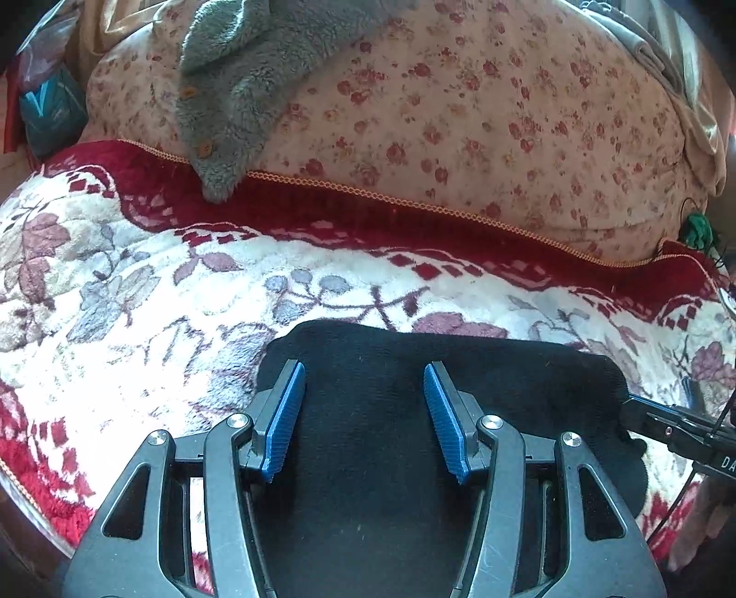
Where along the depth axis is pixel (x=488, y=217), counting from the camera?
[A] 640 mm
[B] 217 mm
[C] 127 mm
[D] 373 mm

D

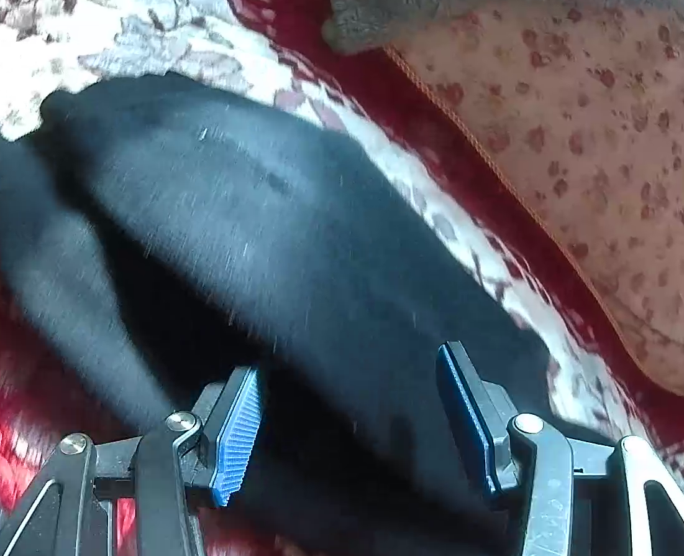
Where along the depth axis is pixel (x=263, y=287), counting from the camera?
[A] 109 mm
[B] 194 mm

A

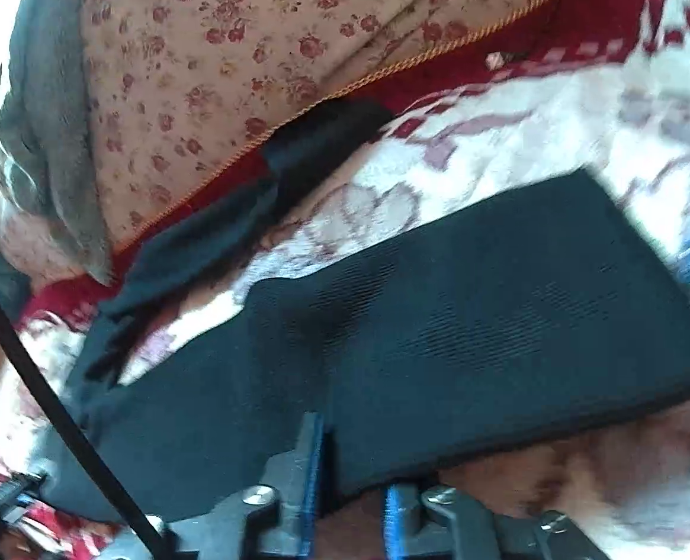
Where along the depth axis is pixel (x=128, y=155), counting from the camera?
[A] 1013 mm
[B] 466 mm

B

